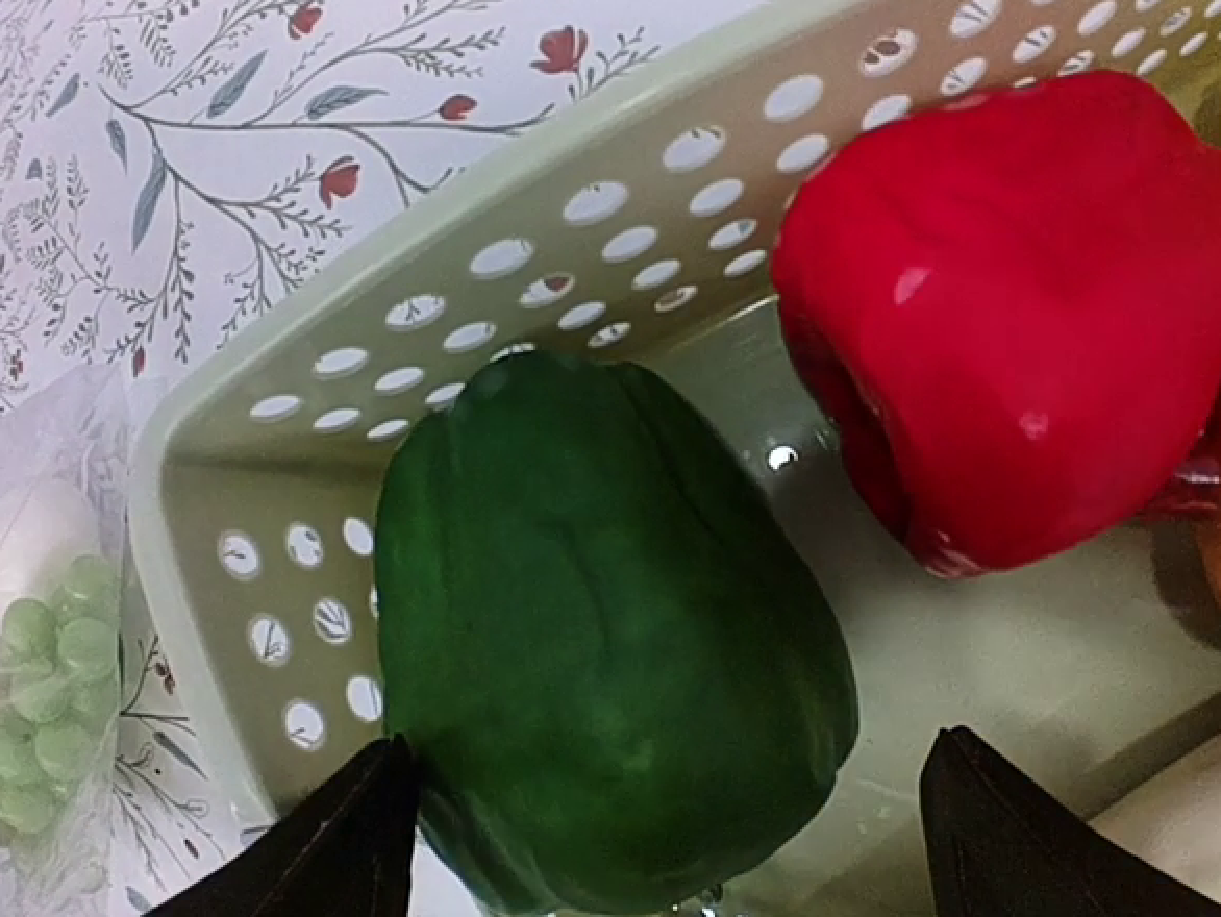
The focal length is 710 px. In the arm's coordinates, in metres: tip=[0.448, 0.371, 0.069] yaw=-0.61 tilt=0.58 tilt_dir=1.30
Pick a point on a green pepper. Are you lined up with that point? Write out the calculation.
Green pepper: at (621, 686)
Spot straight below the gripper: (669, 776)
Error right in the image ~ -0.003 m
Error up in the image ~ 0.017 m
Image right, in the arm's axes = (cos(yaw), sin(yaw)) = (cos(-0.61), sin(-0.61)) = (0.820, -0.573)
Image up, in the arm's axes = (-sin(yaw), cos(yaw)) = (0.573, 0.820)
Move = error right * image right + error up * image up = -0.003 * (0.820, -0.573) + 0.017 * (0.573, 0.820) = (0.007, 0.016) m
New position = tip + move = (0.448, 0.371) + (0.007, 0.016) = (0.455, 0.387) m
Length of the move = sqrt(0.007**2 + 0.016**2) = 0.017 m
Lined up (within 0.02 m)? 0.017 < 0.02, so yes
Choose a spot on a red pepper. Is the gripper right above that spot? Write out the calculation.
Red pepper: at (1019, 271)
Spot straight below the gripper: (669, 776)
Error right in the image ~ 0.048 m
Error up in the image ~ 0.067 m
Image right, in the arm's axes = (cos(yaw), sin(yaw)) = (cos(-0.61), sin(-0.61)) = (0.820, -0.573)
Image up, in the arm's axes = (-sin(yaw), cos(yaw)) = (0.573, 0.820)
Move = error right * image right + error up * image up = 0.048 * (0.820, -0.573) + 0.067 * (0.573, 0.820) = (0.078, 0.027) m
New position = tip + move = (0.448, 0.371) + (0.078, 0.027) = (0.526, 0.398) m
Length of the move = sqrt(0.078**2 + 0.027**2) = 0.083 m
Lined up (within 0.02 m)? 0.083 >= 0.02, so no
